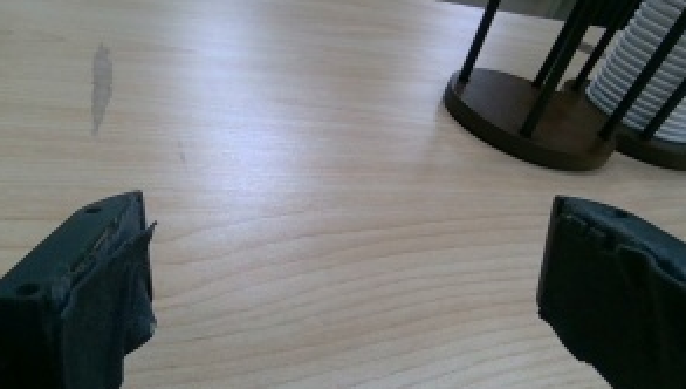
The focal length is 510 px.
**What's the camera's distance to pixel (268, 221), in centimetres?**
It's 19.3cm away.

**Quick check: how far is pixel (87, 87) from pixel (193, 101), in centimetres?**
About 4.9cm, straight-line.

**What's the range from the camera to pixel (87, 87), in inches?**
That's 9.1in.

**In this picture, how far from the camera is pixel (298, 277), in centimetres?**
17.4cm, roughly.

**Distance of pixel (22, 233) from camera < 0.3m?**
Yes

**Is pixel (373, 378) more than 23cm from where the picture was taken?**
No

